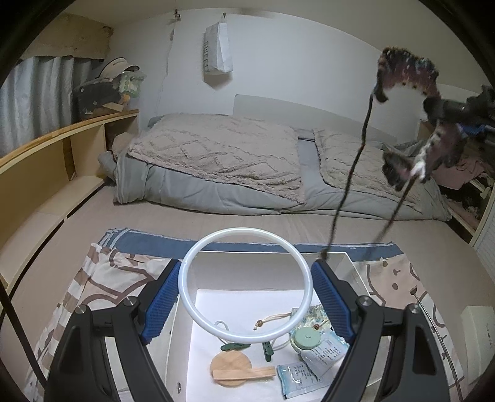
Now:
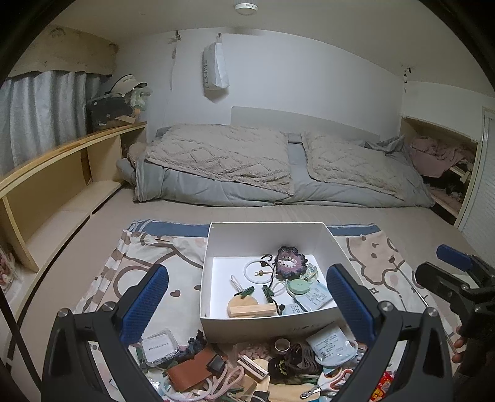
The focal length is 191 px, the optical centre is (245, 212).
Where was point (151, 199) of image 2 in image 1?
[133, 201]
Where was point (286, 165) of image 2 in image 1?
[296, 166]
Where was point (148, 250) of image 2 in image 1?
[116, 274]
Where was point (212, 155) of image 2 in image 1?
[207, 150]
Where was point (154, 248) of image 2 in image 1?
[124, 272]
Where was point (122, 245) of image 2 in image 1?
[88, 264]
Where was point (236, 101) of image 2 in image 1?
[240, 88]
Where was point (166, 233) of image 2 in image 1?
[141, 251]
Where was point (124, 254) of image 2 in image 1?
[90, 277]
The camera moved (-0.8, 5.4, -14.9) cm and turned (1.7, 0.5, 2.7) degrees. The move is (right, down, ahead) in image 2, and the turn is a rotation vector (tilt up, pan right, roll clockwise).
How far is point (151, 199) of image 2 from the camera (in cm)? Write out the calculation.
In image 1: (133, 201)
Lens distortion: too large to triangulate
Depth ≈ 76.9 cm
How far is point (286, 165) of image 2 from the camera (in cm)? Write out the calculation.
In image 1: (296, 166)
Lens distortion: small
Without the rotation = (296, 166) rotated by (-1.7, -0.5, -2.7) degrees = (292, 170)
Disparity in x = 292 − 286 = 6 px, too small to triangulate
Depth ≈ 88.6 cm
